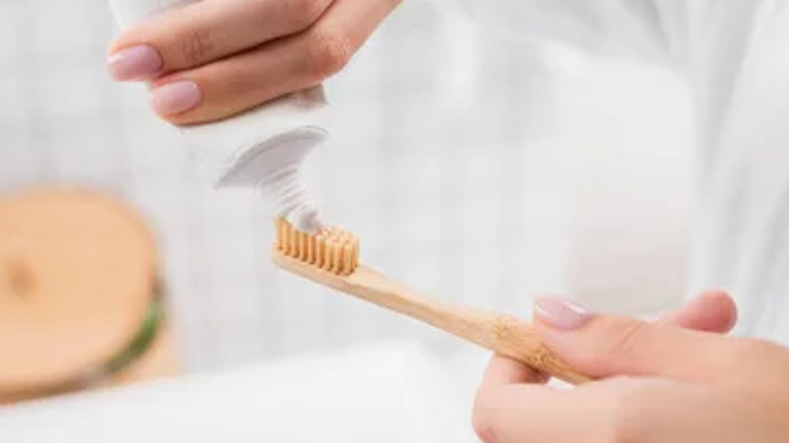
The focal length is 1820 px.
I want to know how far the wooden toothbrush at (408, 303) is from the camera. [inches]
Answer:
22.2
